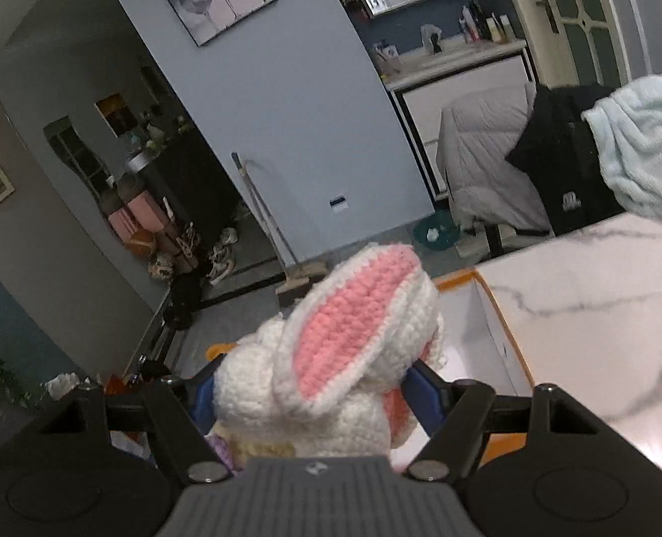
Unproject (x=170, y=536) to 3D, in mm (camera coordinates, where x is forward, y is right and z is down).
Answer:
(38, -22, 37)

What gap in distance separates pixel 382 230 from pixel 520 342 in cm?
177.0

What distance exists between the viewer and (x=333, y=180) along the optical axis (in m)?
2.055

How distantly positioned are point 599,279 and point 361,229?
5.871ft

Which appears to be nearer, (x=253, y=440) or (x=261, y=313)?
(x=253, y=440)

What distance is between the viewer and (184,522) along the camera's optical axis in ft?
0.136

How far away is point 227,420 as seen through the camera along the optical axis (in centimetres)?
10.4

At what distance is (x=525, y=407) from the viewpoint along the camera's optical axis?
81mm

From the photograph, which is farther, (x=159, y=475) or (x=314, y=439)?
(x=314, y=439)

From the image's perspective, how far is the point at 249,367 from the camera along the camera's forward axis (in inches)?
4.29

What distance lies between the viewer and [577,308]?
0.414 meters

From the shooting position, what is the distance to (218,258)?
282.2 centimetres

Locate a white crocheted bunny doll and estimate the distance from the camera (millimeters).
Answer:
(326,361), 104 millimeters

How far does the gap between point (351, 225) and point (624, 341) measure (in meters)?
1.888

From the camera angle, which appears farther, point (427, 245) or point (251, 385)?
point (427, 245)

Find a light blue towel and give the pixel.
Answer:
[654,146]

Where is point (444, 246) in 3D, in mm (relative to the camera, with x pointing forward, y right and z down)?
(1860, 584, -115)

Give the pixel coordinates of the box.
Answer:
(481,332)

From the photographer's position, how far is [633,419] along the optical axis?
270 mm
